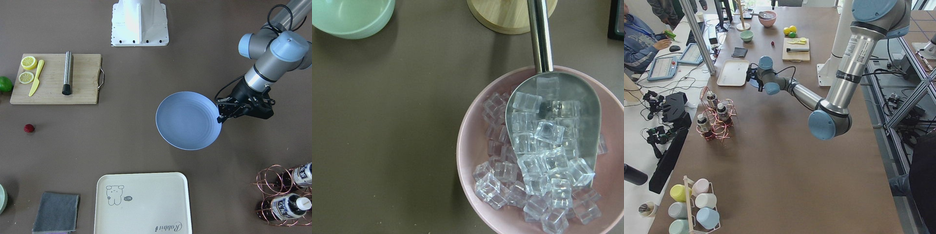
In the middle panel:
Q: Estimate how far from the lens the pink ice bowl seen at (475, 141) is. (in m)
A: 0.307 meters.
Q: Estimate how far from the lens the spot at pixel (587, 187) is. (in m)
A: 0.258 meters.
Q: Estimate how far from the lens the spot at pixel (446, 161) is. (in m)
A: 0.343 meters.
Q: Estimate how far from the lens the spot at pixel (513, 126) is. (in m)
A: 0.261 meters.
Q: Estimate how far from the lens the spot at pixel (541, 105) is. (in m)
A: 0.263 meters.
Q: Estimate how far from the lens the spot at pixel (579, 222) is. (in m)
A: 0.262 meters.
